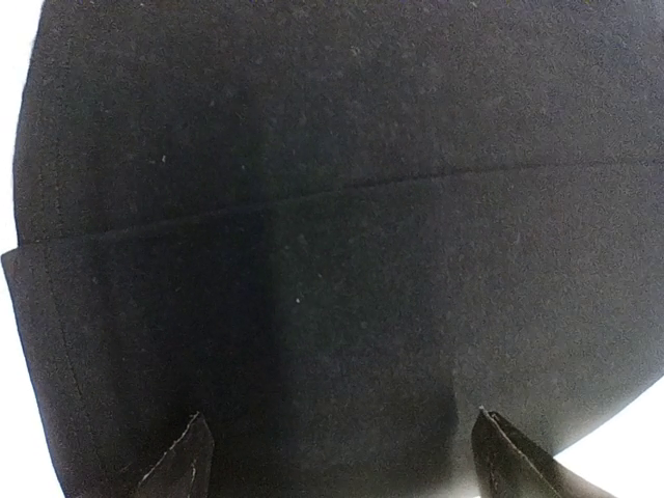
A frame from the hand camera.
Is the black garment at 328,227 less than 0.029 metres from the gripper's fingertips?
No.

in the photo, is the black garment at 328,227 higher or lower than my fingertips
Higher.

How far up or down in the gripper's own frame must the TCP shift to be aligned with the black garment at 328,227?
Up by 0.054 metres.

